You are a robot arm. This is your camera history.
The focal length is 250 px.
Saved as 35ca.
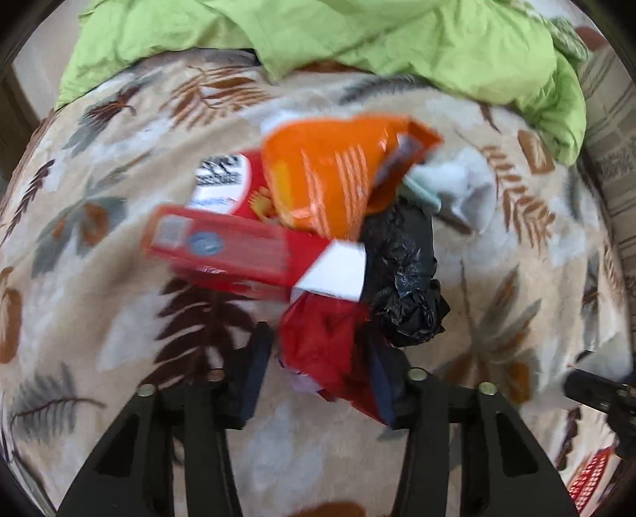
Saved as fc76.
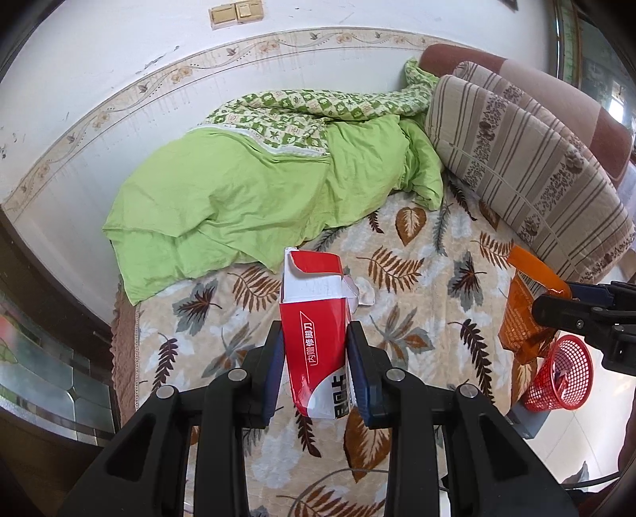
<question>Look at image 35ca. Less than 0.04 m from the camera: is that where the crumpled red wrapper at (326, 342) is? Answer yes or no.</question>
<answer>no</answer>
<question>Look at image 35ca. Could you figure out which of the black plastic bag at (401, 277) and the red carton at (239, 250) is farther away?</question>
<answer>the black plastic bag</answer>
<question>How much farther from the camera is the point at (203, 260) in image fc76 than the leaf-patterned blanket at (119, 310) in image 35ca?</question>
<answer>0.450 m</answer>
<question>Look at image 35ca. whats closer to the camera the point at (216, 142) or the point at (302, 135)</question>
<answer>the point at (302, 135)</answer>
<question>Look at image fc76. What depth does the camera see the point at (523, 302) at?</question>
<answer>roughly 0.121 m</answer>
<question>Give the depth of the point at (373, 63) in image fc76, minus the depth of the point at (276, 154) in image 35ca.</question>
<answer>0.641 m</answer>
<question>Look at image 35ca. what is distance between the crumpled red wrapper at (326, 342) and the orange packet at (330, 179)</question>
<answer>roughly 0.064 m</answer>
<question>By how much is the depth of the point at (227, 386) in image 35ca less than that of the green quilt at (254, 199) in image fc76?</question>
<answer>0.486 m</answer>
